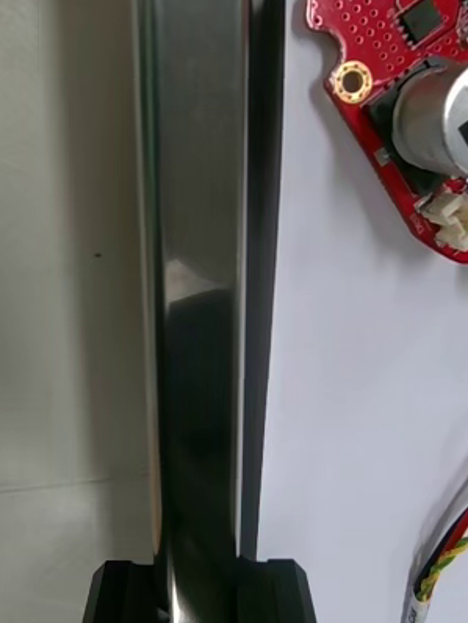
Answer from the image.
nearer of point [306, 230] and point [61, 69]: point [61, 69]
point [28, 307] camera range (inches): 3.9
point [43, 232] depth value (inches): 3.7
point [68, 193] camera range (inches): 3.6
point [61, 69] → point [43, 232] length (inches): 1.0
